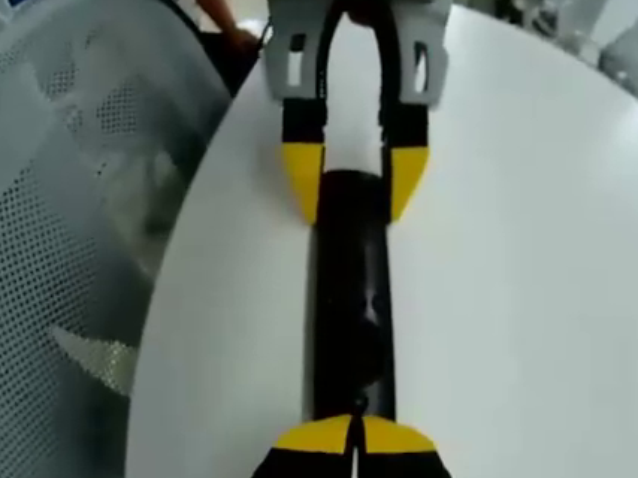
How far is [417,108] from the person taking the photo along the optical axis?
146 millimetres

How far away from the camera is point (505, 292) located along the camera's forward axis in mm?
169

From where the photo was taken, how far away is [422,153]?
0.155 meters

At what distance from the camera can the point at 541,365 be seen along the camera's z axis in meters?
0.145

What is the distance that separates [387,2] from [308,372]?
0.188m

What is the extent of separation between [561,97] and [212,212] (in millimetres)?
467

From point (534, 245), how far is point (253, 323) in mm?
194

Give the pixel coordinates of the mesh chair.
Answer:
(8, 254)

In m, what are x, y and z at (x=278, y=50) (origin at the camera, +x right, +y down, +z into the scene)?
(-0.022, -0.094, 0.136)

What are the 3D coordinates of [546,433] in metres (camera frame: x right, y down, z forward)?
(0.132, 0.114, 0.123)

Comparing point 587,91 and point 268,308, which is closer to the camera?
point 268,308

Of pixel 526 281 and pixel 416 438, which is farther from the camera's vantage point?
pixel 526 281

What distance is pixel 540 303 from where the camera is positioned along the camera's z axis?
165 millimetres

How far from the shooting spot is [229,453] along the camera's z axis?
4.80 inches

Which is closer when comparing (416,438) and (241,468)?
(416,438)

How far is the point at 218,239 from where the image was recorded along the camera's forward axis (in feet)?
0.588

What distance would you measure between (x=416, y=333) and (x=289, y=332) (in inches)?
2.62

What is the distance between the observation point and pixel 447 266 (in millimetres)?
176

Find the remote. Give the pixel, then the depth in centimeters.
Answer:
(350, 312), 14.5 centimeters
